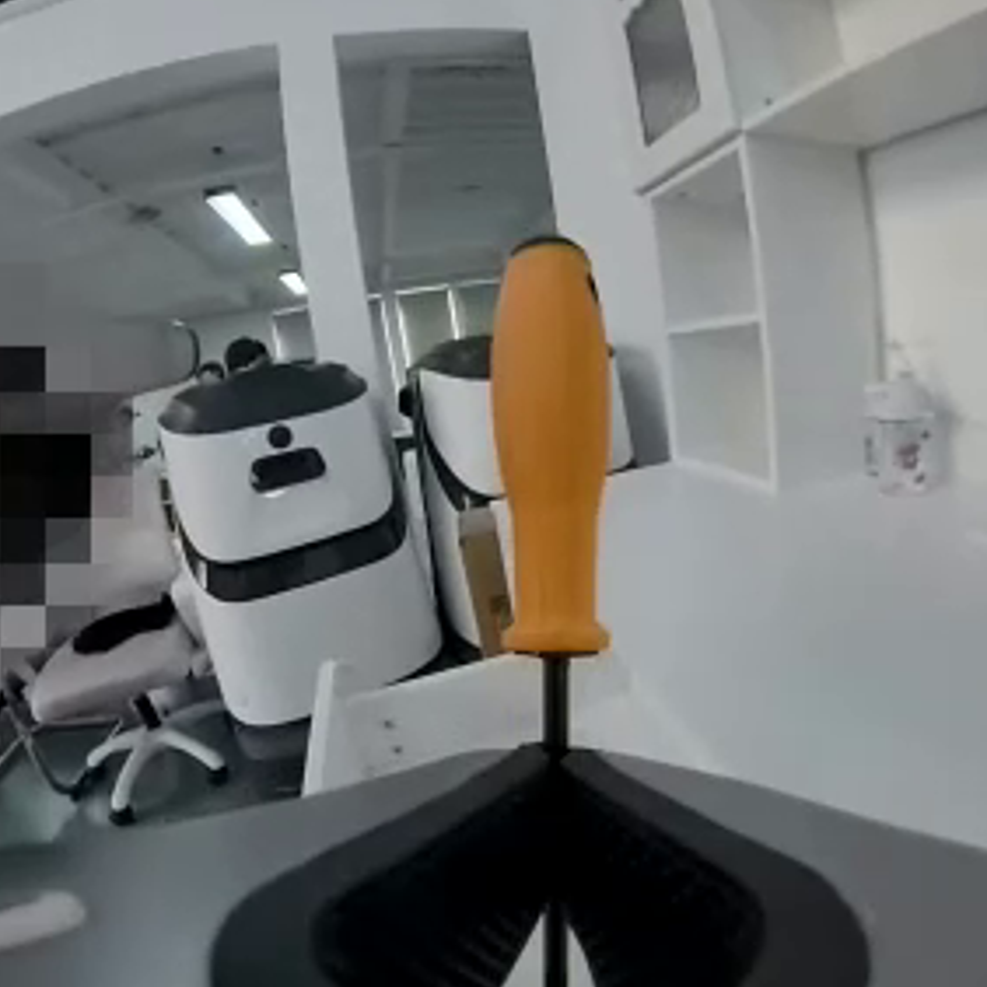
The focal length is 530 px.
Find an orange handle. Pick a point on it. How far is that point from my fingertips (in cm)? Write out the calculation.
Where the fingertips would meet: at (525, 744), depth: about 10.7 cm
Orange handle: at (551, 358), depth: about 11.0 cm
Ahead = object depth - fingertip depth = 11.0 - 10.7 = 0.3 cm
Right of the fingertips: about 0.6 cm
Down from the fingertips: about -8.2 cm
Distance = sqrt(ahead^2 + right^2 + down^2) = sqrt(0.3^2 + 0.6^2 + (-8.2)^2) = 8.2 cm
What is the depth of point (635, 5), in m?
0.674
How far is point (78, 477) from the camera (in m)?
0.165
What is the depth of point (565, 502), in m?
0.109
